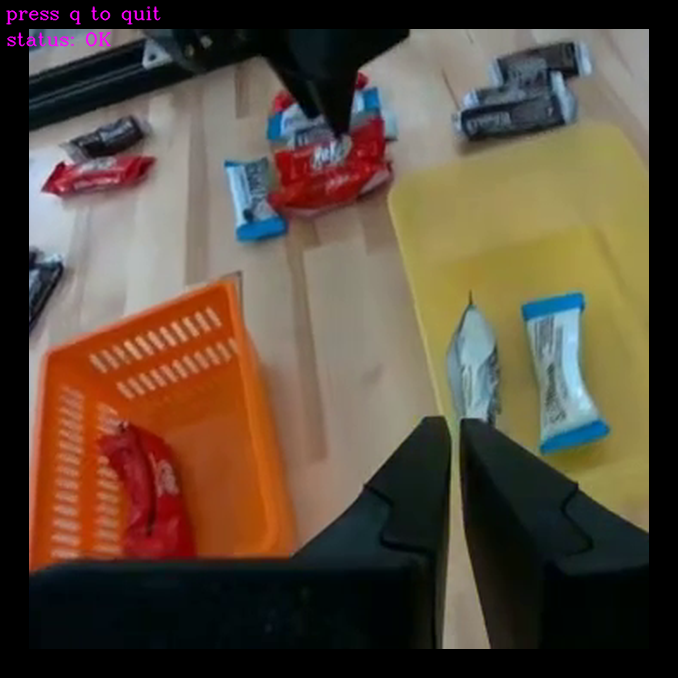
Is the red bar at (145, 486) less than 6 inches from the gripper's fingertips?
no
